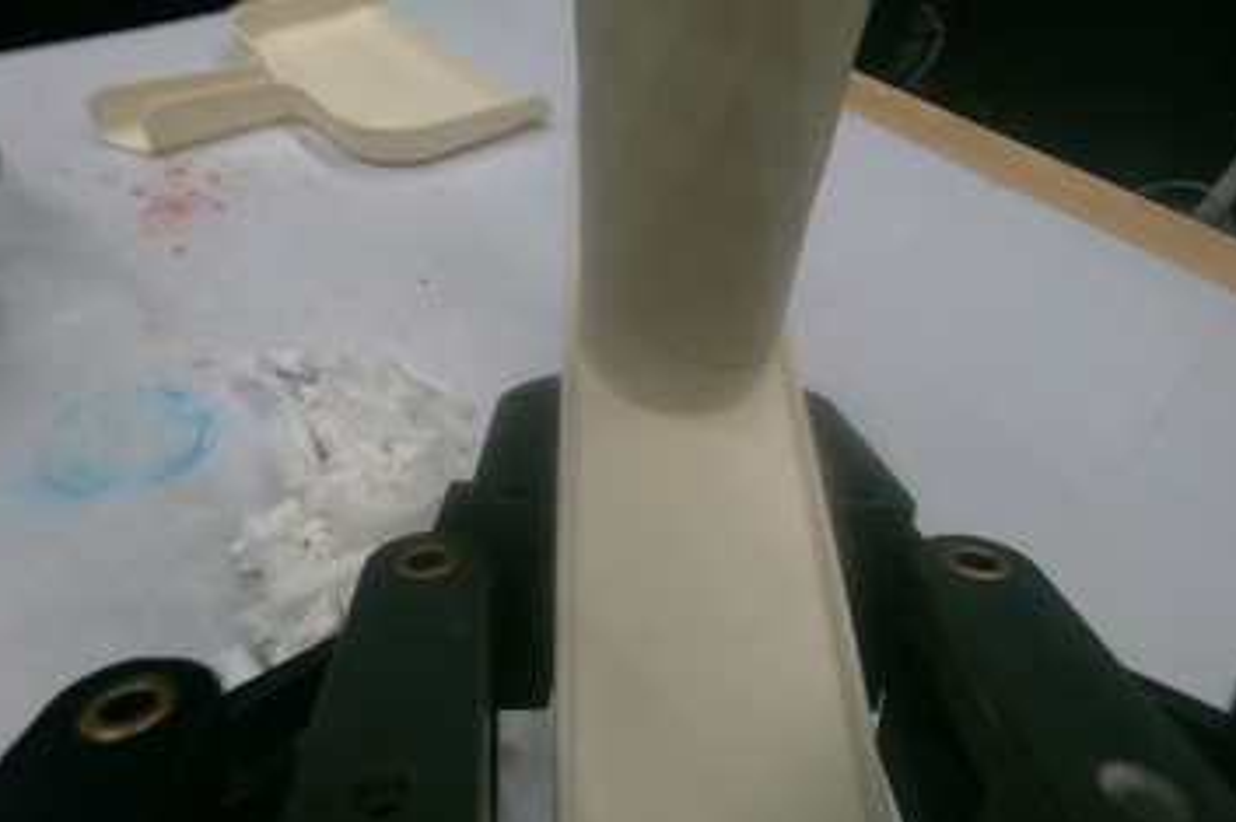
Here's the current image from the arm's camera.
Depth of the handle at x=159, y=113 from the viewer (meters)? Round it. 0.33 meters or so.
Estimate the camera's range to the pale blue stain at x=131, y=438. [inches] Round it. 9 inches from the camera.
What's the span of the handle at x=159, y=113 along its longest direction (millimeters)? Maybe 89 millimeters.
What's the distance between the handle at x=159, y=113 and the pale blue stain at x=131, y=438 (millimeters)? About 178 millimeters, straight-line.
